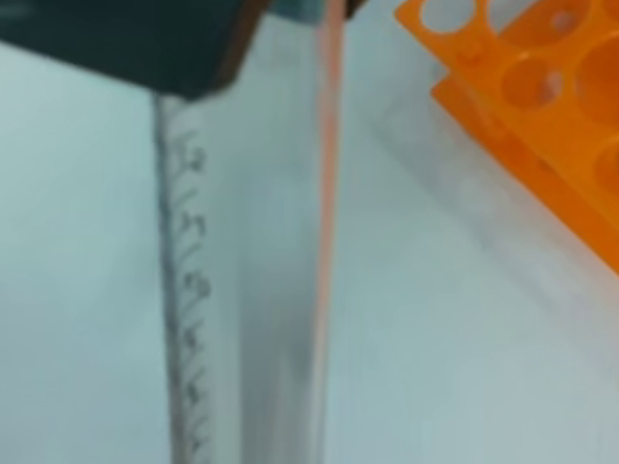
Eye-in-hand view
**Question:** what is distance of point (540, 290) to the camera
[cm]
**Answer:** It's 32.6 cm away.

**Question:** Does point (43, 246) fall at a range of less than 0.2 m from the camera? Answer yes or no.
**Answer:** no

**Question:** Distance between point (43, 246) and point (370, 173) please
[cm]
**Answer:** About 13.0 cm.

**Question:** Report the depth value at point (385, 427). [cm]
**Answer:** 32.6 cm or so.

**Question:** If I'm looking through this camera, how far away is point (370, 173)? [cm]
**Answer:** About 35.9 cm from the camera.

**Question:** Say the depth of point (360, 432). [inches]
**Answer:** That's 12.9 in.

